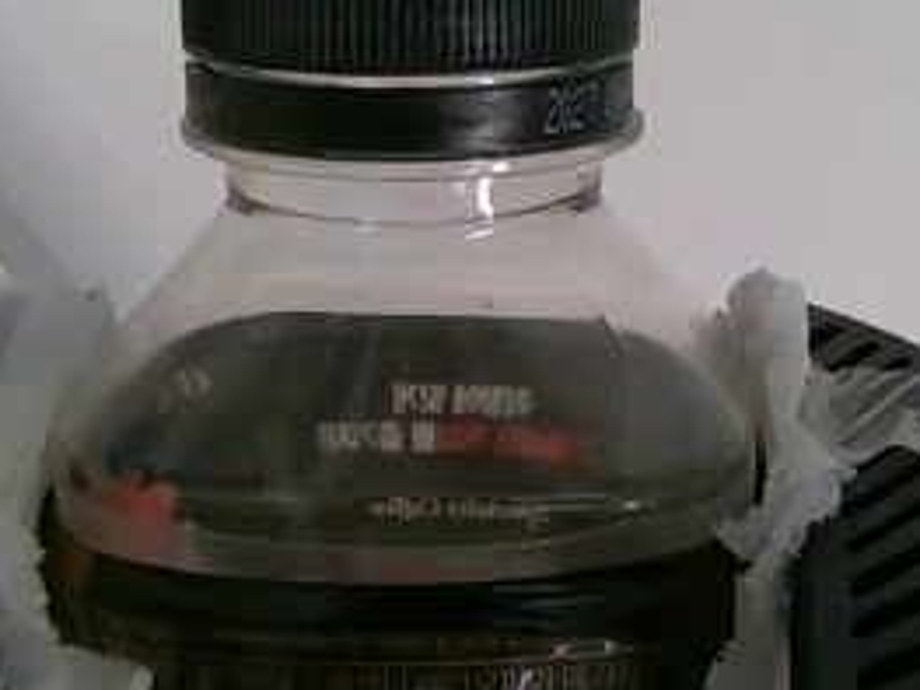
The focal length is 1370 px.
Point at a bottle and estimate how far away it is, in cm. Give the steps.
Position in the image: (411, 453)
Opposite edges: (50, 535), (711, 535)
Apparent size = 711 − 50 = 661 px
Real size ≈ 4.8 cm
Depth = focal length × real size ÷ apparent size = 1370 × 4.8 ÷ 661 = 9.9 cm
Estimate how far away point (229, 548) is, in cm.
9.4
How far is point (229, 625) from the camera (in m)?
0.093
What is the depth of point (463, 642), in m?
0.092
